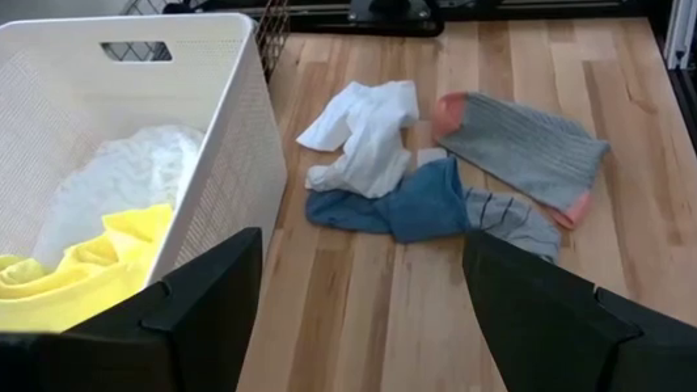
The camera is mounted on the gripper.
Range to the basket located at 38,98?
Maybe 489 millimeters.
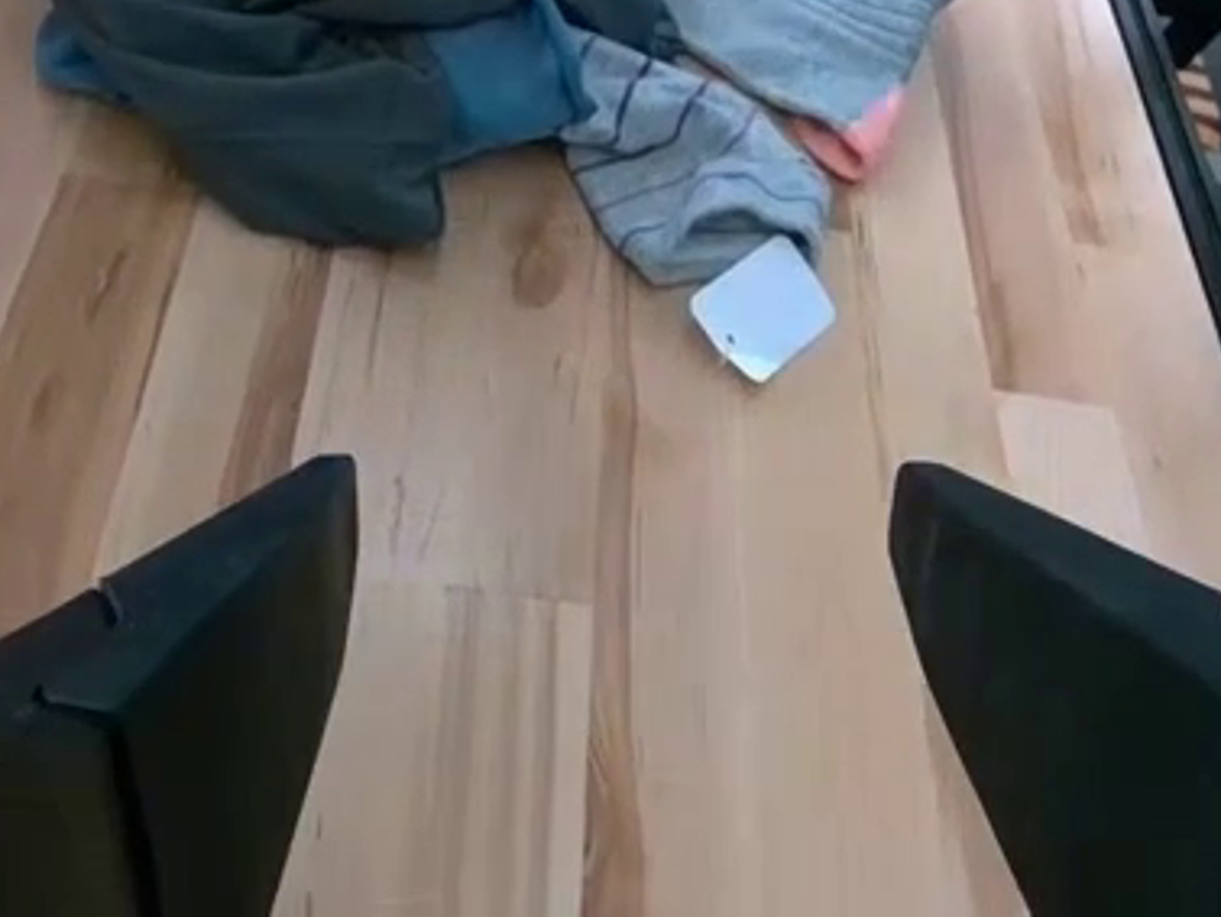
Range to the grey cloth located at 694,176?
Maybe 358 millimeters.
